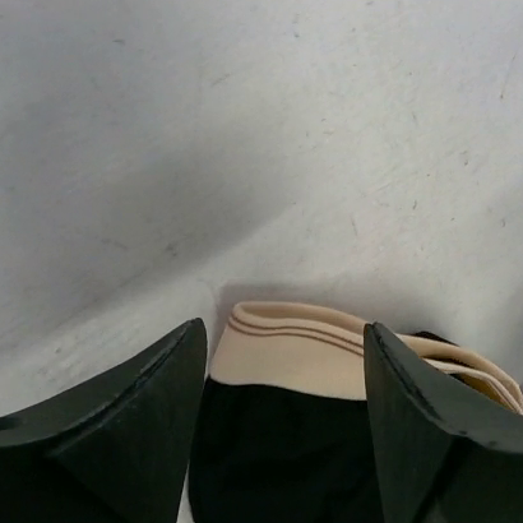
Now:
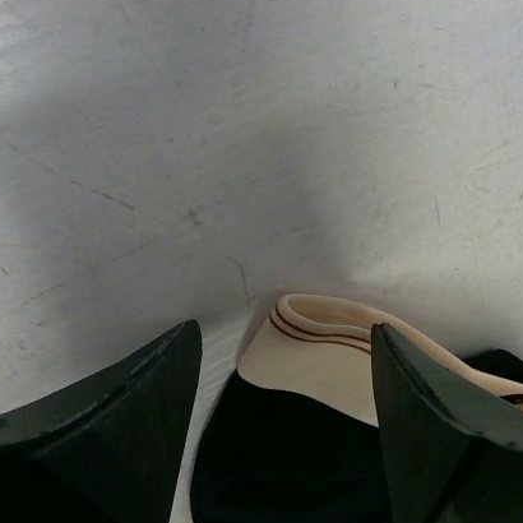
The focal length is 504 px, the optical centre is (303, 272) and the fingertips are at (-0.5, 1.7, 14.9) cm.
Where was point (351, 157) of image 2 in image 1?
[282, 191]
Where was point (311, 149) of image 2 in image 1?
[253, 189]
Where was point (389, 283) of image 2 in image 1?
[327, 285]
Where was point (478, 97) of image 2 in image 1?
[368, 137]
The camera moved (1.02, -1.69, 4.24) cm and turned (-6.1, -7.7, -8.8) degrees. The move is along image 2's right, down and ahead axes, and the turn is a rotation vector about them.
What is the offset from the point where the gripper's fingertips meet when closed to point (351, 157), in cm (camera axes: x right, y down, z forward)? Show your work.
Same point in image 1: (282, 191)
Lens distortion: small
Without the rotation = (282, 191) rotated by (6.1, 7.7, 8.8) degrees = (367, 137)
Parallax in y = 137 - 157 = -20 px
Pixels from centre = 137 - 272 = -135 px
Depth = (focal length × move down - pixels from centre × move ahead) / parallax = (504 × (-1.69) - (-135) × 4.24) / (-20) = (-851.76 - (-572.4)) / (-20) = -279.36 / (-20) = 14.0 cm
Right of the camera = (x - centre x) × depth / focal length = (351 - 303) × 14.0 / 504 = 1.3 cm
Down from the camera = (y - centre y) × depth / focal length = (157 - 272) × 14.0 / 504 = -3.2 cm
From the fingertips = (right, down, depth) - fingertips = (1.3, -3.2, 14.0) - (-0.5, 1.7, 14.9) = (1.8, -4.9, -0.9) cm
Between the fingers? no
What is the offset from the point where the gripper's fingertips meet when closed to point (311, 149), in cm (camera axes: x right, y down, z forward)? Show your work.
Same point in image 1: (253, 189)
Lens distortion: small
Without the rotation = (253, 189) rotated by (6.1, 7.7, 8.8) degrees = (338, 131)
Parallax in x = 338 - 311 = 27 px
Pixels from centre = 338 - 303 = 35 px
Depth = (focal length × move right - pixels from centre × move ahead) / parallax = (504 × 1.02 - 35 × 4.24) / 27 = (514.08 - 148.4) / 27 = 365.68 / 27 = 13.5 cm
Right of the camera = (x - centre x) × depth / focal length = (311 - 303) × 13.5 / 504 = 0.2 cm
Down from the camera = (y - centre y) × depth / focal length = (149 - 272) × 13.5 / 504 = -3.3 cm
From the fingertips = (right, down, depth) - fingertips = (0.2, -3.3, 13.5) - (-0.5, 1.7, 14.9) = (0.7, -5.0, -1.4) cm
Between the fingers? no
